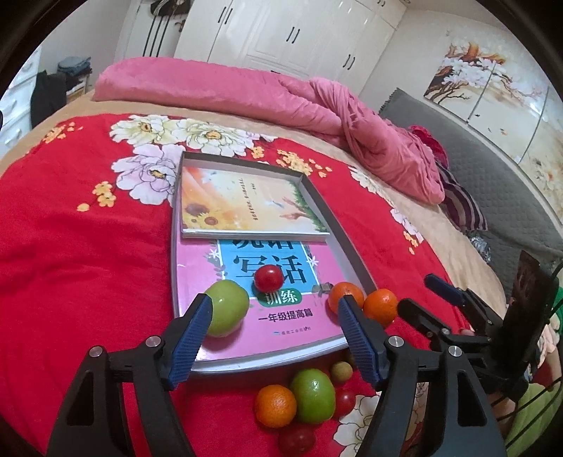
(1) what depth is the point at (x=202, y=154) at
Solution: About 30 centimeters
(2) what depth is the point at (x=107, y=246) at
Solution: About 17 centimeters
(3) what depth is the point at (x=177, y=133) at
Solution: About 36 centimeters
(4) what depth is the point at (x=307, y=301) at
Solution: About 23 centimeters
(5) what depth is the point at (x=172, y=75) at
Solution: About 48 centimeters
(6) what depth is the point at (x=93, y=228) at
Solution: About 17 centimeters
